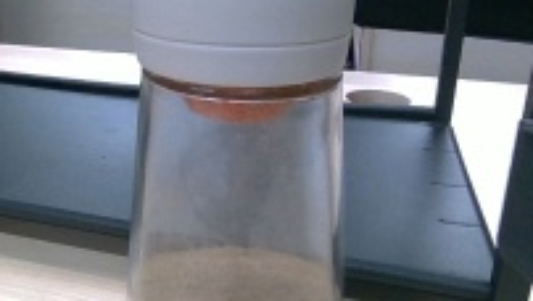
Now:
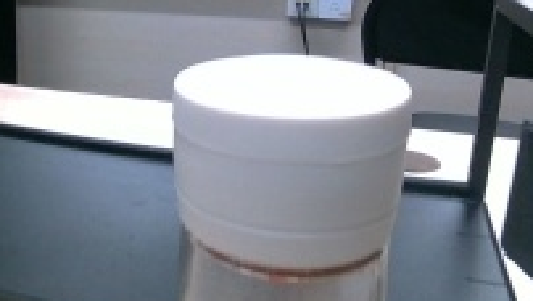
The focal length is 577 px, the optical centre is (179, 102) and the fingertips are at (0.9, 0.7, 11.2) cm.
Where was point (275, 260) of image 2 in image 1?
[231, 80]
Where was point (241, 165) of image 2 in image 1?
out of view
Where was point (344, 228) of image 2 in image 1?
[298, 43]
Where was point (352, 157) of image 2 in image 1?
out of view
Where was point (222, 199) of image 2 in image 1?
[178, 19]
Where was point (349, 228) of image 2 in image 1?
[303, 43]
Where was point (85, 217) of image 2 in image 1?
[57, 142]
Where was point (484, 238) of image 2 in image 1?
[449, 153]
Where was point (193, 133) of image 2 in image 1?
out of view
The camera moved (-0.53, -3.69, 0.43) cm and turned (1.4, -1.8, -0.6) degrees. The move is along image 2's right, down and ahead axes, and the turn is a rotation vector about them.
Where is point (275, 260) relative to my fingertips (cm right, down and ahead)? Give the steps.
Same point in image 1: (231, 80)
Lens distortion: small
Without the rotation = (231, 80) rotated by (-1.4, 1.8, 0.6) degrees = (249, 95)
Disparity in y = 95 - 260 = -165 px
Pixels from centre = 95 - 102 = -7 px
Depth = (focal length · move down - pixels from centre · move ahead) / disparity = (577 · (-3.69) - (-7) · 0.43) / (-165) = (-2129.13 - (-3.01)) / (-165) = -2126.12 / (-165) = 12.9 cm
Right of the camera = (x - centre x) · depth / focal length = (275 - 179) · 12.9 / 577 = 2.1 cm
Down from the camera = (y - centre y) · depth / focal length = (260 - 102) · 12.9 / 577 = 3.5 cm
Offset = (right, down, depth) - fingertips = (2.1, 3.5, 12.9) - (0.9, 0.7, 11.2) = (1.2, 2.8, 1.7) cm
Would the fingertips close on that exact spot? no
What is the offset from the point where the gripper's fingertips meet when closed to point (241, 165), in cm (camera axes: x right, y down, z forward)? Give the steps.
Same point in image 1: out of view, so can't triangulate
Estimated depth ≈ 12.2 cm
Right of the camera = (x - centre x) · depth / focal length = (241 - 179) · 12.2 / 577 = 1.3 cm
Down from the camera = (y - centre y) · depth / focal length = (165 - 102) · 12.2 / 577 = 1.3 cm
Offset = (right, down, depth) - fingertips = (1.3, 1.3, 12.2) - (0.9, 0.7, 11.2) = (0.4, 0.6, 1.0) cm
Would the fingertips close on that exact spot? maybe
